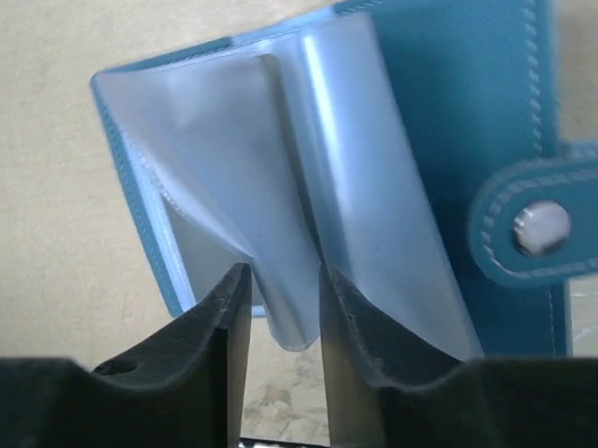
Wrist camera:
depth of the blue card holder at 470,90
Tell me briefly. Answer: It's about 135 mm away.
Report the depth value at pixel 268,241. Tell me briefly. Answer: Close to 151 mm.
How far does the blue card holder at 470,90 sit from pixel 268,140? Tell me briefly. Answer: Around 57 mm.
